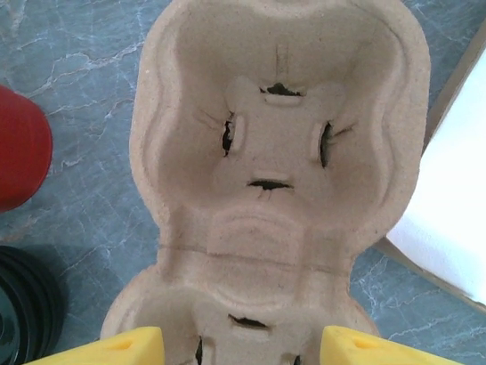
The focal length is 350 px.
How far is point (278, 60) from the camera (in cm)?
15.4
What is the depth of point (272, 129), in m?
0.17
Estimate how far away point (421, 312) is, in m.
0.21
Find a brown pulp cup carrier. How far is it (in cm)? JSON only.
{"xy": [277, 135], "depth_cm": 16.8}
